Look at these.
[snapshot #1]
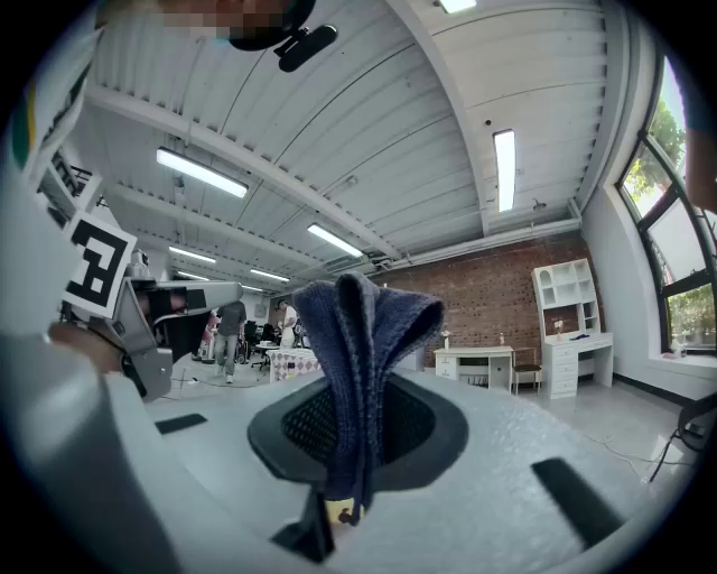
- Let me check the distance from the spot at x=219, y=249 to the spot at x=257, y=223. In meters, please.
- about 2.05 meters
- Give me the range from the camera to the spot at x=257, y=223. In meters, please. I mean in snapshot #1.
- about 2.89 meters
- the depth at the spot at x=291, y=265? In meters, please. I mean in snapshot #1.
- about 4.78 meters
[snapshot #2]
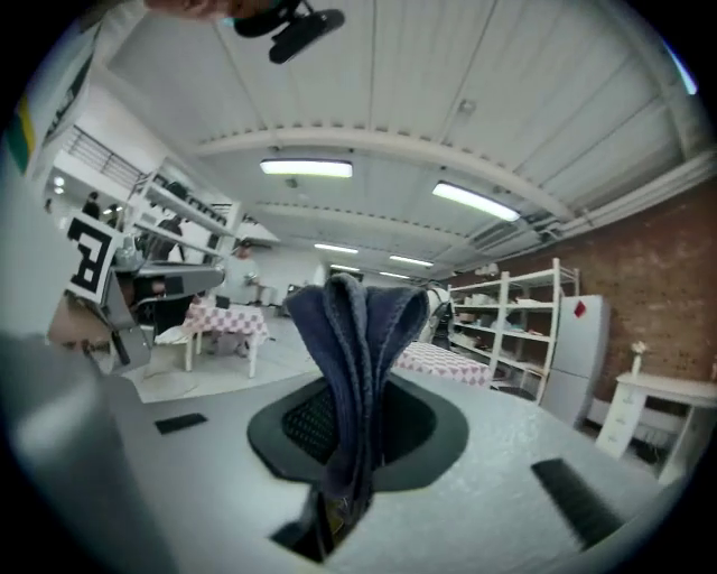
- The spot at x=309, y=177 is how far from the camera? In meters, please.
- about 2.47 meters
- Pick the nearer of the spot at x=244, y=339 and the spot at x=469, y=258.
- the spot at x=244, y=339
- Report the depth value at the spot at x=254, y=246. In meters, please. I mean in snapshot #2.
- about 5.82 meters
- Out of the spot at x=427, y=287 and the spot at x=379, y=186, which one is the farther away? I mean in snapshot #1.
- the spot at x=427, y=287
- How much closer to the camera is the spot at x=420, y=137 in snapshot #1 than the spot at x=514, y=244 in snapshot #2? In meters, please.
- 1.12 meters
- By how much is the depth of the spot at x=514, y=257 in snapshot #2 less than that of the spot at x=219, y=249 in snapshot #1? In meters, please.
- 1.03 meters
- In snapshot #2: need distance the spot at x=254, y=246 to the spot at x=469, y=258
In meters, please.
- about 7.29 meters
